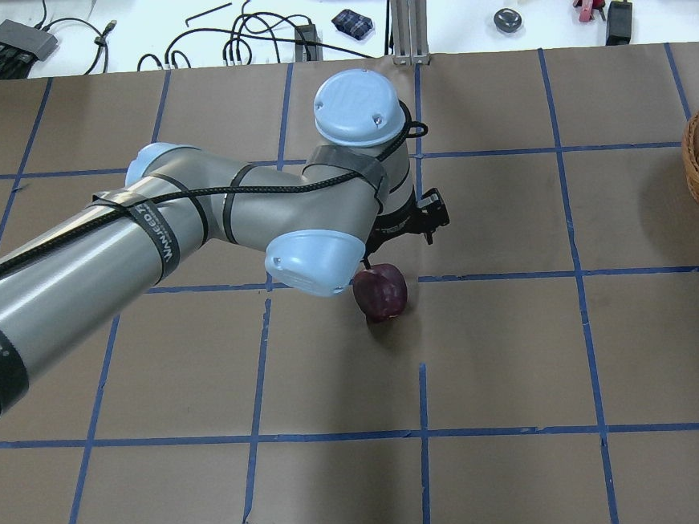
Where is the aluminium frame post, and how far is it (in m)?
(408, 18), 0.972 m
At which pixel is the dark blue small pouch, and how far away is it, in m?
(353, 24), 1.208 m
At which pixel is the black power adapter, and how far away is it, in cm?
(618, 28), 115.2 cm
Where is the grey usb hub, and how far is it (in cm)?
(38, 44), 122.9 cm
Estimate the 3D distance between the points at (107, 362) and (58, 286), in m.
0.570
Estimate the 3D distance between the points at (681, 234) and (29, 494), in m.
1.038
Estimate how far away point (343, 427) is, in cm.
79.6
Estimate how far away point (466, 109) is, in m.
1.021
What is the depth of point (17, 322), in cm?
33.0
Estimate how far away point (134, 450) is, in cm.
79.8
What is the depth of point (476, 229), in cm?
91.2
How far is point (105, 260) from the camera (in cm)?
38.6
